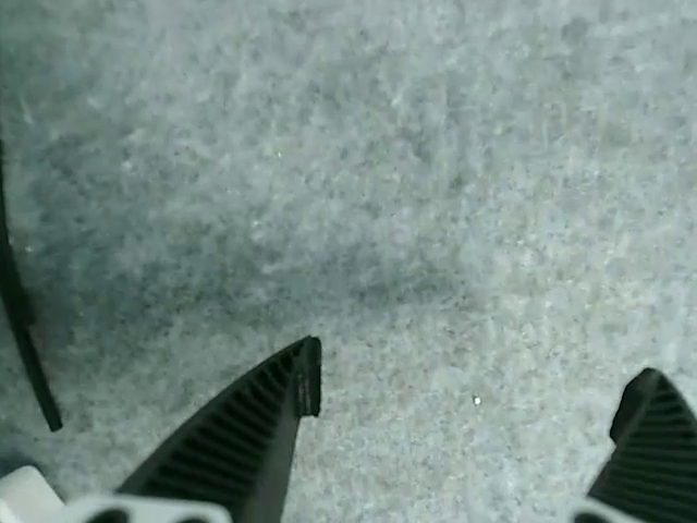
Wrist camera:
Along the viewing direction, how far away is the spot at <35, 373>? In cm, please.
15.9cm from the camera.
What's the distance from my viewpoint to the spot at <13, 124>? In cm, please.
Approximately 15.3cm.
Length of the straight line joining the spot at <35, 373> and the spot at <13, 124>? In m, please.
About 0.079m.
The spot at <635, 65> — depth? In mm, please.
Approximately 155mm.
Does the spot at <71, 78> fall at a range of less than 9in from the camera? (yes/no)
Yes
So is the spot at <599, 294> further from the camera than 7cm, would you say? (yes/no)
Yes
